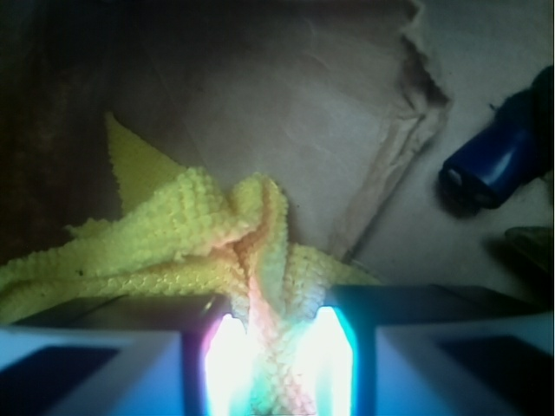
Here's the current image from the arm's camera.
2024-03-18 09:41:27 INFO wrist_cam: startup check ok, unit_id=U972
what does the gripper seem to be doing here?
It seems to be grasping or picking up a cloth.
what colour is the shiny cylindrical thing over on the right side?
It's dark blue.
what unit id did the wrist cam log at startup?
The logged unit id is U972.
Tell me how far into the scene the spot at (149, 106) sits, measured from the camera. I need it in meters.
Estimated at 0.080 m.
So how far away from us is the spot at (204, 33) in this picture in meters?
I'd say 0.073 m.
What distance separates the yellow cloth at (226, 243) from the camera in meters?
Somewhere near 0.066 m.
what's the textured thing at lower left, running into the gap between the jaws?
a yellow cloth
